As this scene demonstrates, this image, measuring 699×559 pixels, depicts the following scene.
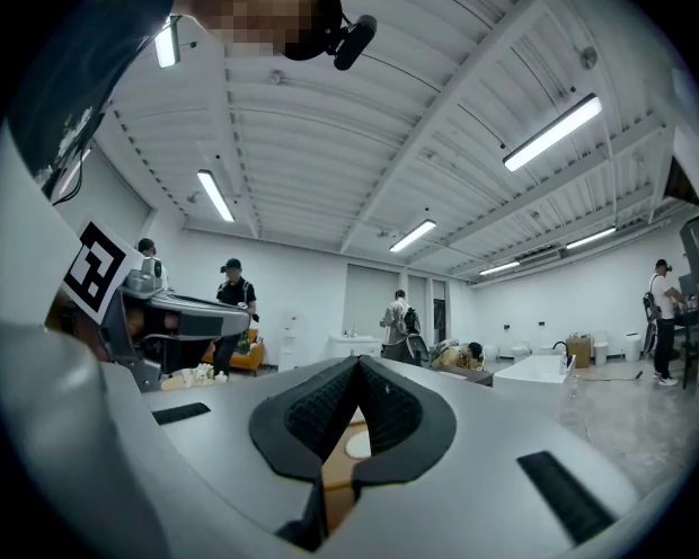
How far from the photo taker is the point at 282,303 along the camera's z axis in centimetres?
343.9

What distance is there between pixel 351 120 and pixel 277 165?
108.3 cm

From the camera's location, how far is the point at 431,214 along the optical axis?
8.186ft

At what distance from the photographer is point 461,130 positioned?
3.666 ft

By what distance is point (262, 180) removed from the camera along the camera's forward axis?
209.1 centimetres

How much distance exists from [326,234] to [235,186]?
198.0cm

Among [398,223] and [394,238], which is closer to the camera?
[398,223]

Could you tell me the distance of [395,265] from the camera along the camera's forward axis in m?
4.503

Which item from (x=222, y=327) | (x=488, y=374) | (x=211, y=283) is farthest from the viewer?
(x=211, y=283)

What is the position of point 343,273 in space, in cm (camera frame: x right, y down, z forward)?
(-14.5, -14.4, 399.9)

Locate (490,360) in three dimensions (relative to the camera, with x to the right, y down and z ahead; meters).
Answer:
(3.977, 2.326, 3.695)

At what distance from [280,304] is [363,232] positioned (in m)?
2.266

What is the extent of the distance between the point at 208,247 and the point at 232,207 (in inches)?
48.32

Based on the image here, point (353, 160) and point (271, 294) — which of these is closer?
point (353, 160)

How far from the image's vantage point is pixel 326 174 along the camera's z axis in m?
1.956

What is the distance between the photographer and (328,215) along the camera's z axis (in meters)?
2.858

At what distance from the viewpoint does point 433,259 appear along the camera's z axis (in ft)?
13.879

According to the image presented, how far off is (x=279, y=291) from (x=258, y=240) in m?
1.260

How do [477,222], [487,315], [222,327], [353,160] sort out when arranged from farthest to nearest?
[487,315] > [477,222] > [353,160] > [222,327]

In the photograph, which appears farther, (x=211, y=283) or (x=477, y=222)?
(x=211, y=283)

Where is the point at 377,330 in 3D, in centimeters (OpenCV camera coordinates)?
(65.4, 123.1, 395.7)

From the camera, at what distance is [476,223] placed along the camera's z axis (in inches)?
95.14

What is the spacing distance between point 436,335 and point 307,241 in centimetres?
440.1
